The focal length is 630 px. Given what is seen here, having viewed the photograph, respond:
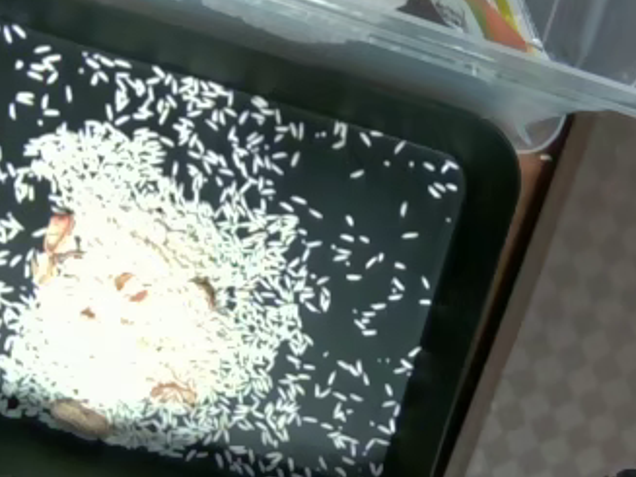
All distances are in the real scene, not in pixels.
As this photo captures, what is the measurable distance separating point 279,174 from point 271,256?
0.04m

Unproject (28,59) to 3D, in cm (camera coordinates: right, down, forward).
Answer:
(-12.5, -7.7, 27.5)

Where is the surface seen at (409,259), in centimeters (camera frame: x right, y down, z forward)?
(4.1, 1.0, 28.7)

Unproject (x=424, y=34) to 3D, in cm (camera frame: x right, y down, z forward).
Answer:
(3.1, -5.8, 18.6)

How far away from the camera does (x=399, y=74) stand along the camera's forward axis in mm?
251

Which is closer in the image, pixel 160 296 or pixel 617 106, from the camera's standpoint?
pixel 617 106

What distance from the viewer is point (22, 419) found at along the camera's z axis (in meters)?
0.28

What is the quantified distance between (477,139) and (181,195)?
129mm

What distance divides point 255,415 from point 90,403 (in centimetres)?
7.5

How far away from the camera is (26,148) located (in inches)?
10.89

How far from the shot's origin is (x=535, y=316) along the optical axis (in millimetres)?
291

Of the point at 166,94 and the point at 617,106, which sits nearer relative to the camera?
the point at 617,106

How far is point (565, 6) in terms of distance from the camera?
0.936 ft

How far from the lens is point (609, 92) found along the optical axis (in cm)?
18.6

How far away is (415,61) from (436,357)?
13.1cm

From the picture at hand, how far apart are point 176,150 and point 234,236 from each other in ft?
0.15

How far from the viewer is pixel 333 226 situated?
0.28 meters

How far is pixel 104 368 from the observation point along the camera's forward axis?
11.06 inches

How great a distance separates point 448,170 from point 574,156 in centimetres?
5.8

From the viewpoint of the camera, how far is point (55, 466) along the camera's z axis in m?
0.26

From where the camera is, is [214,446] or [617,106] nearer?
[617,106]
